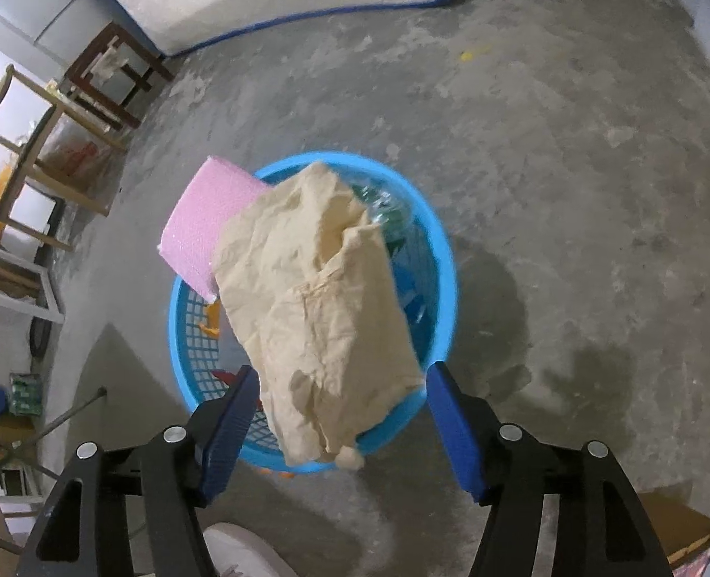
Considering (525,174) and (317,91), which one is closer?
(525,174)

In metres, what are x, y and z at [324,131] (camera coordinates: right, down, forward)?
(-0.057, -0.299, 0.551)

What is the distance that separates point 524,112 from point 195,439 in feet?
2.085

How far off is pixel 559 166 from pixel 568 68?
335 mm

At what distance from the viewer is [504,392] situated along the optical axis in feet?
1.153

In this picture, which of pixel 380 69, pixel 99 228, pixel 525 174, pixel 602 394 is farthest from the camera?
pixel 99 228

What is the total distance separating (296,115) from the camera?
1.940 feet

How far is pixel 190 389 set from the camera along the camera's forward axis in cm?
22.8

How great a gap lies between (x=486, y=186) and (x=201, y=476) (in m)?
0.483

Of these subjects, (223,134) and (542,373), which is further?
(223,134)

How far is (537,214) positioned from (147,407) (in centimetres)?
75.9

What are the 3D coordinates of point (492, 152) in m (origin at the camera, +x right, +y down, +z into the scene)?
(0.224, -0.220, 0.448)

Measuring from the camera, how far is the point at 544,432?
0.320 metres

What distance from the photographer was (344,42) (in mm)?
655

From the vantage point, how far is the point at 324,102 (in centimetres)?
58.1

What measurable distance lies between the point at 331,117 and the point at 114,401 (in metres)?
0.767

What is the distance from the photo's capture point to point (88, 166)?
0.895 meters

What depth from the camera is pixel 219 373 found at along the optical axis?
25.6 cm

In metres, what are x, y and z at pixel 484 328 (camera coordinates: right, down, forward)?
(0.166, 0.051, 0.381)

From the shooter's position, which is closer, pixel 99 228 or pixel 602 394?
pixel 602 394

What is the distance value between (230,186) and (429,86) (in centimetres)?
49.5

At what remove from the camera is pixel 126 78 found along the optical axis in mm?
877

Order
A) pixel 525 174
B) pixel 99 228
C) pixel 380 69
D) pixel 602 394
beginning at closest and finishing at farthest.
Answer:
pixel 602 394
pixel 525 174
pixel 380 69
pixel 99 228
